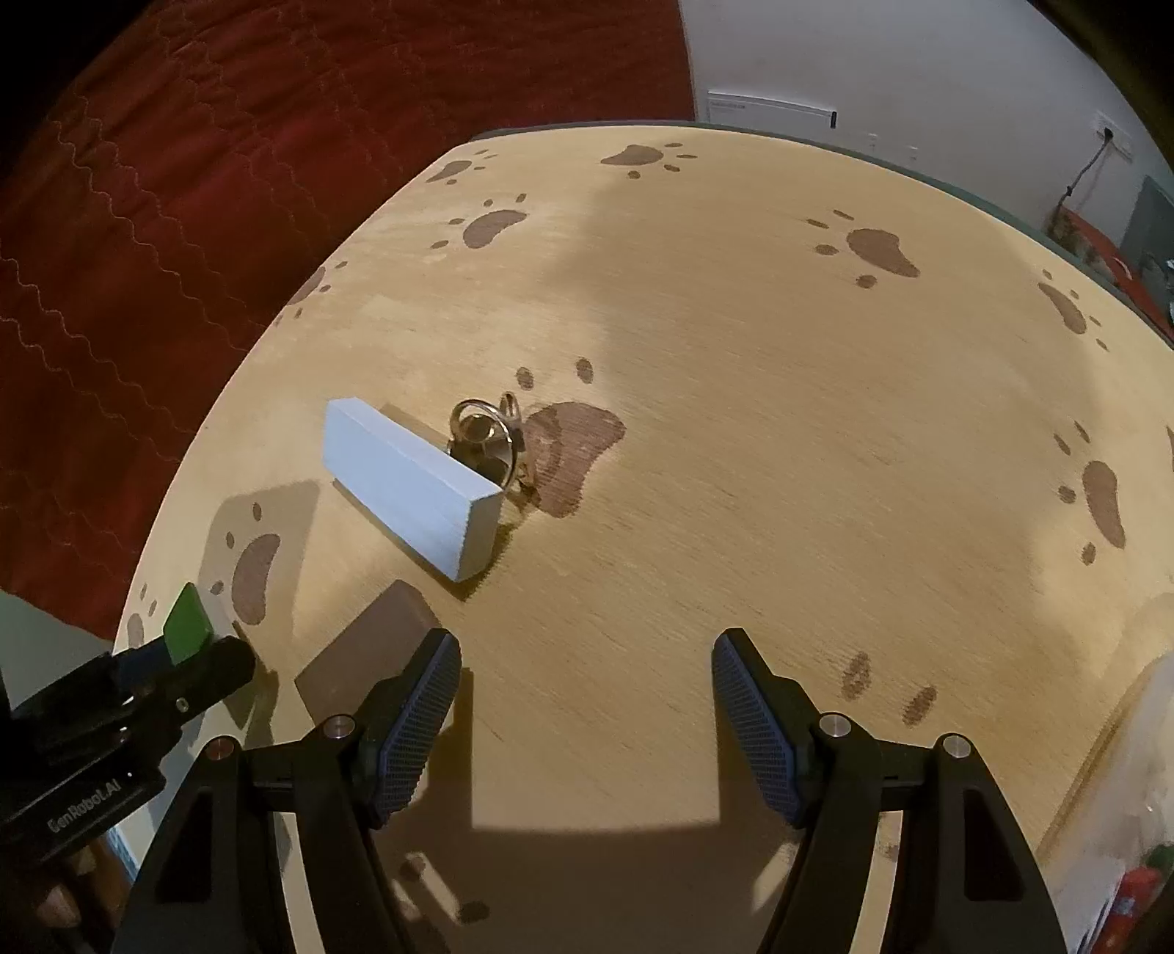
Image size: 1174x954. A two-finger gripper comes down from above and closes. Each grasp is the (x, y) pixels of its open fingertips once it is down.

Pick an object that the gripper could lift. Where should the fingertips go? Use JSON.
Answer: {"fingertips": [[362, 536], [480, 378]]}

